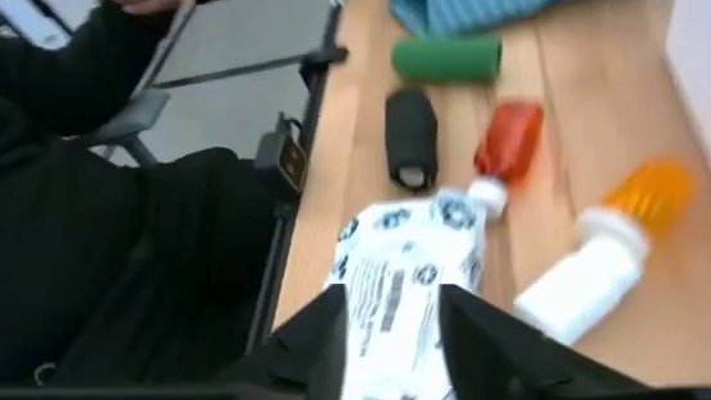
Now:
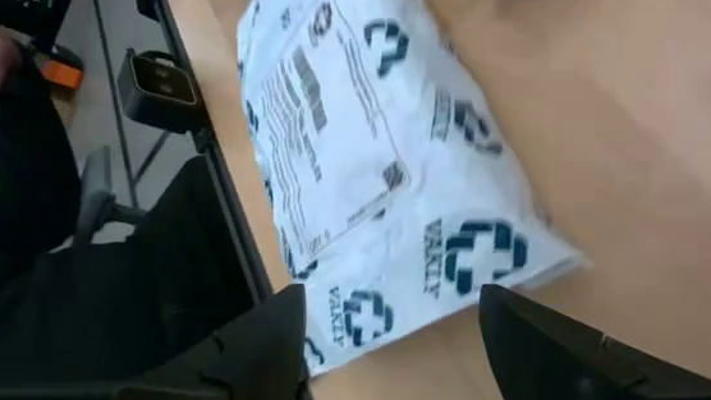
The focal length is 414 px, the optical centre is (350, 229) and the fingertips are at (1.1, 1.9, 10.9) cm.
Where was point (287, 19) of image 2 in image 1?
[407, 249]
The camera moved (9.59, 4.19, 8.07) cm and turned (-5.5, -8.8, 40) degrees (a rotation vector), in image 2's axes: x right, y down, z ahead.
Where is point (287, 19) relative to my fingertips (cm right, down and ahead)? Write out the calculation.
Match in image 1: (407, 249)
Lens distortion: small
Without the rotation = (407, 249) rotated by (5.5, 8.8, -40) degrees = (455, 148)
Disparity in x = 455 - 287 = 168 px
Pixels from centre = 455 - 350 = 105 px
Depth = (focal length * move right - pixels from centre * move ahead) / disparity = (414 * 9.59 - 105 * 8.07) / 168 = (3970.26 - 847.35) / 168 = 3122.91 / 168 = 18.6 cm
Right of the camera = (x - centre x) * depth / focal length = (287 - 350) * 18.6 / 414 = -2.8 cm
Down from the camera = (y - centre y) * depth / focal length = (19 - 229) * 18.6 / 414 = -9.4 cm
From the fingertips = (right, down, depth) - fingertips = (-2.8, -9.4, 18.6) - (1.1, 1.9, 10.9) = (-3.9, -11.3, 7.7) cm
Is that point where the fingertips would close? no
